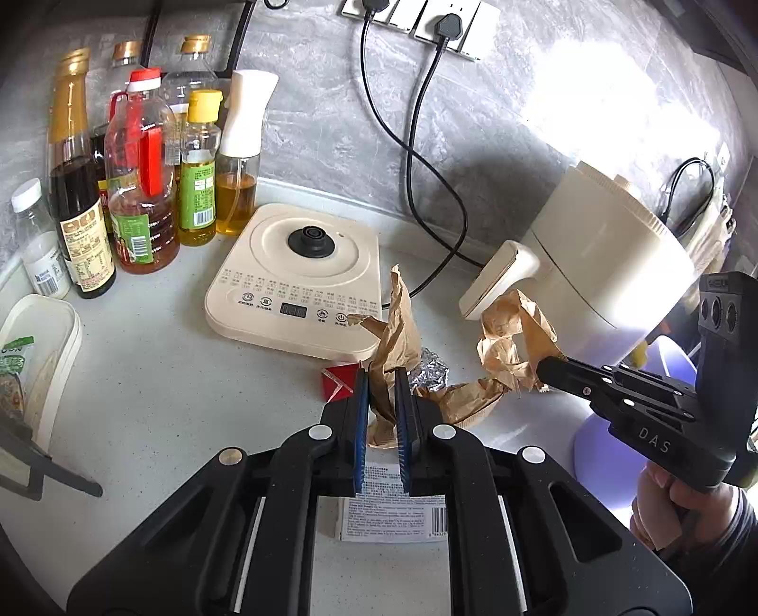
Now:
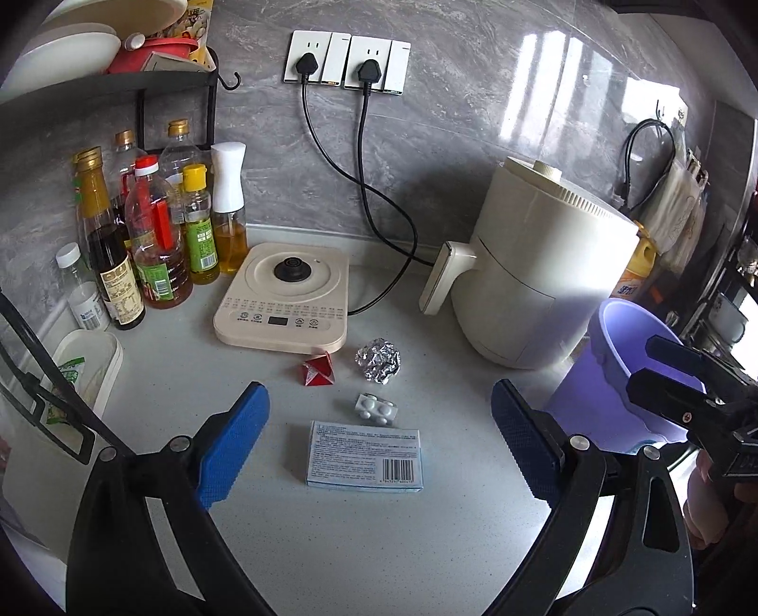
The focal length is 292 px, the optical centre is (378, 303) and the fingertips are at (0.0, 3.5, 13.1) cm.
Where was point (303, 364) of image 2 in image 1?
[323, 372]
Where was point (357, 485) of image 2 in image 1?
[402, 542]
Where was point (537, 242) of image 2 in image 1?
[616, 265]
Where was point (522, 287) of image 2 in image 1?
[587, 309]
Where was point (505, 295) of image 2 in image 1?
[564, 314]
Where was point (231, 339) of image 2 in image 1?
[228, 330]
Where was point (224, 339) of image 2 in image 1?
[219, 327]
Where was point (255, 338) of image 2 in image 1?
[261, 331]
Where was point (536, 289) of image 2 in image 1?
[601, 314]
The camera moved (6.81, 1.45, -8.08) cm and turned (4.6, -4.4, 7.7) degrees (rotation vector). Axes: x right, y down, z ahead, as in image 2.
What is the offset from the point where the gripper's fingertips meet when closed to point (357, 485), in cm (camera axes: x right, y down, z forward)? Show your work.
Match in image 1: (402, 542)
Lens distortion: too large to triangulate
Depth by eye: about 21.5 cm
Right of the camera: about -1.7 cm
Down from the camera: about 15.6 cm
From the fingertips = (right, down, depth) - fingertips = (-1.7, 15.6, 21.5) - (0.0, 3.5, 13.1) = (-1.7, 12.1, 8.4) cm
Between the fingers? no
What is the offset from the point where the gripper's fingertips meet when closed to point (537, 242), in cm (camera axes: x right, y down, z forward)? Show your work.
Match in image 1: (616, 265)
Lens distortion: too large to triangulate
Depth by eye: about 27.7 cm
Right of the camera: about 17.3 cm
Down from the camera: about -6.6 cm
From the fingertips = (right, down, depth) - fingertips = (17.3, -6.6, 27.7) - (0.0, 3.5, 13.1) = (17.3, -10.1, 14.6) cm
Between the fingers? no
